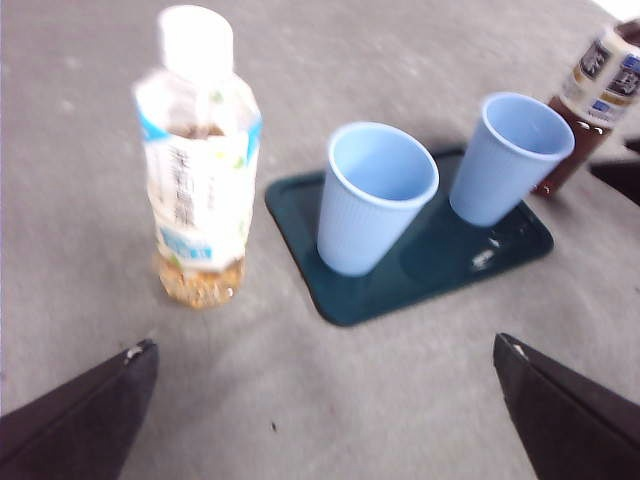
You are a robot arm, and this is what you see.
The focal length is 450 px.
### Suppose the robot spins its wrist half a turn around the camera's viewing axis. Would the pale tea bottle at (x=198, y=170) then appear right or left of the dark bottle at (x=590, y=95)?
Right

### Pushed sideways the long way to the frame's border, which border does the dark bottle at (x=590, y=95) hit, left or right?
Left

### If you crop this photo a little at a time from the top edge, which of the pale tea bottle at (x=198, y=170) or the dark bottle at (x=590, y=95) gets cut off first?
The dark bottle

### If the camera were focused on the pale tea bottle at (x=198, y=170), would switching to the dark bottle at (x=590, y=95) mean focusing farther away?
Yes

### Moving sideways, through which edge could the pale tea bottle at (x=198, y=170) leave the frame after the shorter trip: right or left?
Left

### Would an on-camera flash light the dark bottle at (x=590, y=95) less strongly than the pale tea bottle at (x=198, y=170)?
Yes

